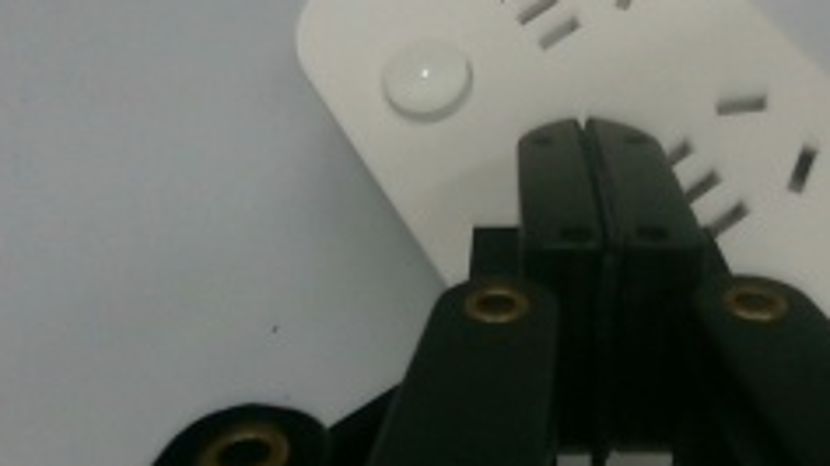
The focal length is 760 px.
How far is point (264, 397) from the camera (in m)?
0.14
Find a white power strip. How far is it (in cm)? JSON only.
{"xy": [537, 8], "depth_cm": 13.0}
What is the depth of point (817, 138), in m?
0.12
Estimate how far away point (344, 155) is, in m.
0.16
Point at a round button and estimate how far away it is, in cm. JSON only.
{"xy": [429, 71], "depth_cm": 12.6}
